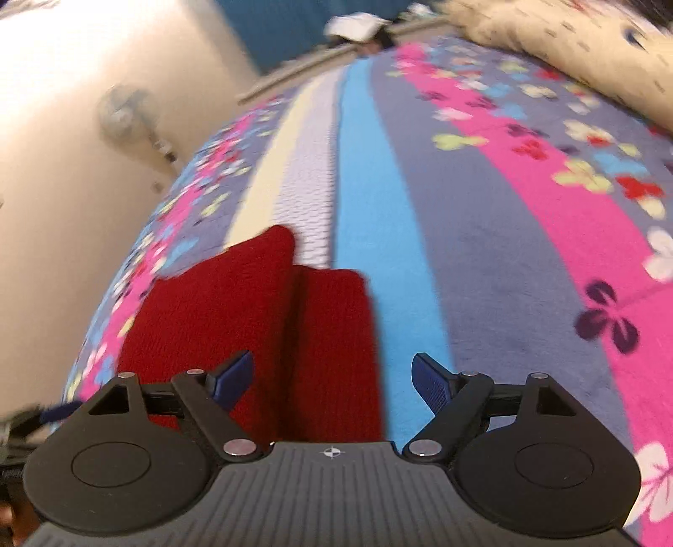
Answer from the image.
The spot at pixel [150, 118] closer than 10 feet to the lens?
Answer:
Yes
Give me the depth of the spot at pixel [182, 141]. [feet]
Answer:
6.2 feet
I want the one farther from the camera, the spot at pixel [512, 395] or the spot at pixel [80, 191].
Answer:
The spot at pixel [80, 191]
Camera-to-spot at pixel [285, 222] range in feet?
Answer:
1.5 feet
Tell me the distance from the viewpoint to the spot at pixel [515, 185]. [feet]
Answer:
1.0 feet
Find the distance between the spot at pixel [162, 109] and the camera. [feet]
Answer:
5.6 feet
